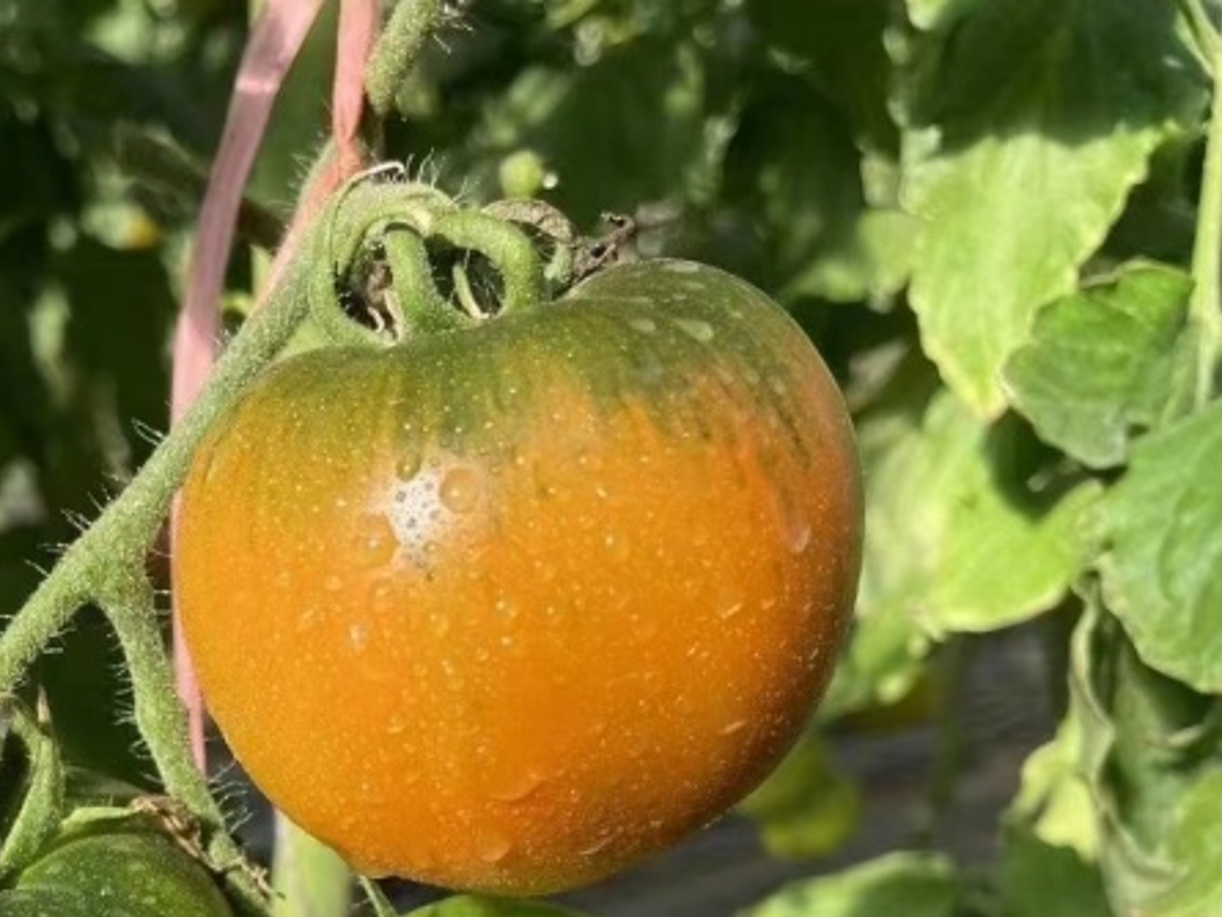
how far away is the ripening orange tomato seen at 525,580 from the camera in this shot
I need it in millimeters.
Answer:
326 millimeters.
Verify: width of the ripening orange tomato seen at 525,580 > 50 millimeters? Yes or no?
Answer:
Yes.
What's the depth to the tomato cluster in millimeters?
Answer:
334 millimeters.
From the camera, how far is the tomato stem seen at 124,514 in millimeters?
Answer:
357 millimeters.
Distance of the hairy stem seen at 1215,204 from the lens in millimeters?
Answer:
493 millimeters.
